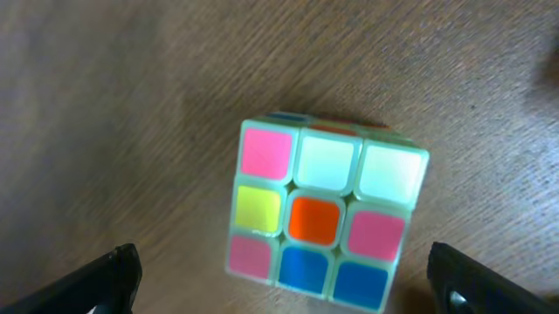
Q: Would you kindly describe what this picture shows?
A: A colourful puzzle cube with pale edges rests on a brown surface, with dark gripper tips at the lower corners.
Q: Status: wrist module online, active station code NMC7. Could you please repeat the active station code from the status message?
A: The active station code is NMC7.
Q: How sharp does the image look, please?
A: Soft and somewhat blurry.
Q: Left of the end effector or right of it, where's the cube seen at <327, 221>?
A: right
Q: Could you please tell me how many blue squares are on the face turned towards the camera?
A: There are two blue squares on that face.
